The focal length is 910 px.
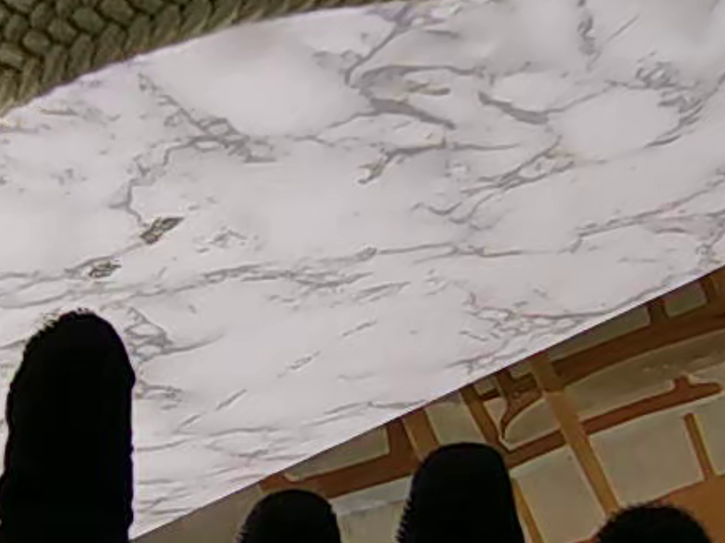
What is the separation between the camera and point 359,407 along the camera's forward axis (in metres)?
0.474

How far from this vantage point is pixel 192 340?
0.333 meters

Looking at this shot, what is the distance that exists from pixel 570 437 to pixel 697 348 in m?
0.098

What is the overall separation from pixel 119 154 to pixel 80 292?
71mm

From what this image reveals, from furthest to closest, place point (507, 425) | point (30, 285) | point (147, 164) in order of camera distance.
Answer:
point (507, 425) > point (30, 285) > point (147, 164)

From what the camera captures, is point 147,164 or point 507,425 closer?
point 147,164

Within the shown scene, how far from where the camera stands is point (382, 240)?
1.027 ft

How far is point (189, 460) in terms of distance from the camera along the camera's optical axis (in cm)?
46.9

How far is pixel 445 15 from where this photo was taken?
0.218 m

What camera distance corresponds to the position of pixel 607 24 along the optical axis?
24.3 cm

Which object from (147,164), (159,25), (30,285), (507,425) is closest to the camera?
(159,25)

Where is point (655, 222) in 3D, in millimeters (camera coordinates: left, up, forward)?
(-111, 17, 376)

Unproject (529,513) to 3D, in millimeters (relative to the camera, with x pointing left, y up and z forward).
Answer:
(-111, -166, 624)

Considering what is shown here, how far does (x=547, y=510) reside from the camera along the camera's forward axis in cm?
62.0

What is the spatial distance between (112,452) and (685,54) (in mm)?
209

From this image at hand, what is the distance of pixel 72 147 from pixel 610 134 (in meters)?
0.167

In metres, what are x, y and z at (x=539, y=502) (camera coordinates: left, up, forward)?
(-0.117, -0.158, 0.625)

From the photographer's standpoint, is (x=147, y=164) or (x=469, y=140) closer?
(x=147, y=164)

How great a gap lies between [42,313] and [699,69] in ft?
0.676

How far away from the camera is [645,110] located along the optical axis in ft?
0.957

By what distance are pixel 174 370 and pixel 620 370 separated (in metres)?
0.372

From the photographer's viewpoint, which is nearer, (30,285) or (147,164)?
(147,164)

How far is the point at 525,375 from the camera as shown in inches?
25.66
